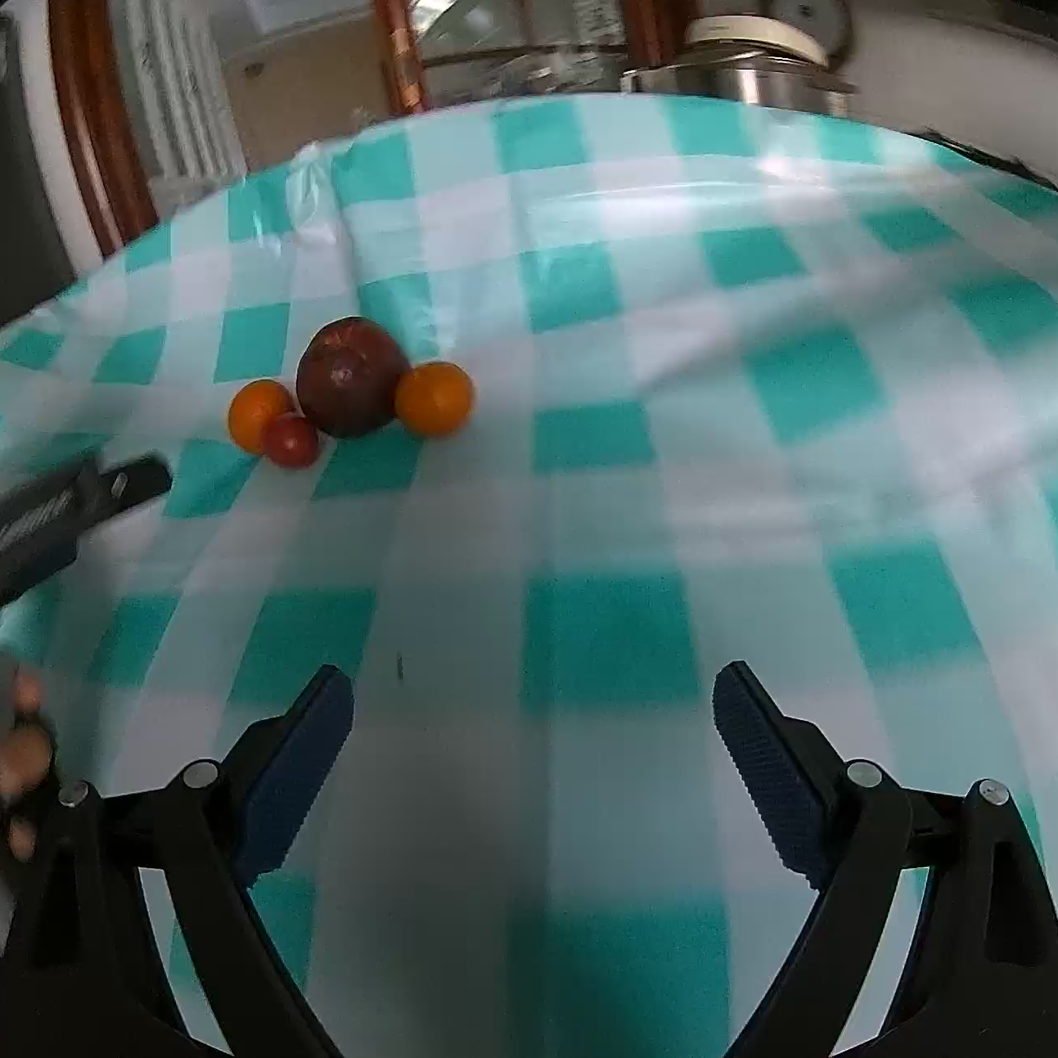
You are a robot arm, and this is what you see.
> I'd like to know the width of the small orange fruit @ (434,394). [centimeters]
4.0cm
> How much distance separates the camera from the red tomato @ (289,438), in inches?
9.4in
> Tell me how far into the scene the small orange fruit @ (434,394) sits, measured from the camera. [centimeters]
23.3cm
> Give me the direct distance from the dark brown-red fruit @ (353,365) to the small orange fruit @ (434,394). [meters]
0.048m
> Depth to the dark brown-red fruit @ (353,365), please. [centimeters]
23.5cm
